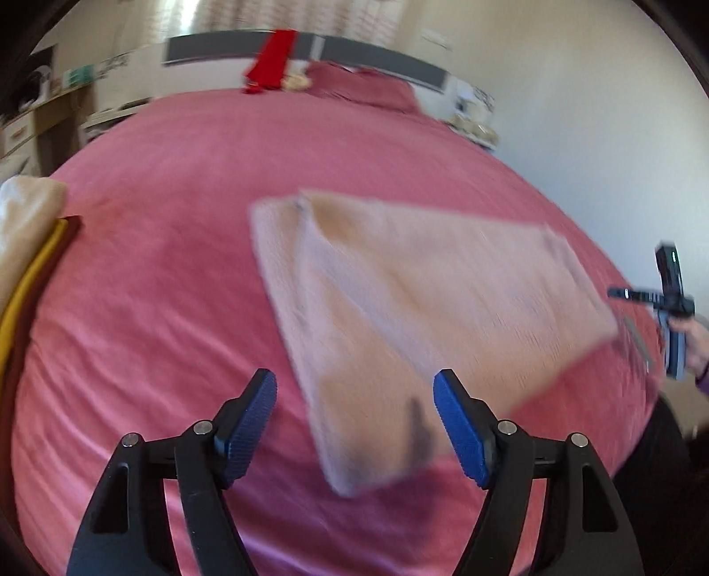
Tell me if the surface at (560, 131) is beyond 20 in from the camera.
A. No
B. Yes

B

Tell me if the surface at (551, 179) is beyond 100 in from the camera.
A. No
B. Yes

A

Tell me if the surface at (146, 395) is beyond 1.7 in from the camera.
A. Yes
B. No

A

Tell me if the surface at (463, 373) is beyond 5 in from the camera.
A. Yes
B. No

A

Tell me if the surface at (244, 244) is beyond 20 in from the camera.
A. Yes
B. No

B

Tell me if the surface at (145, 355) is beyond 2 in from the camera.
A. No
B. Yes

B

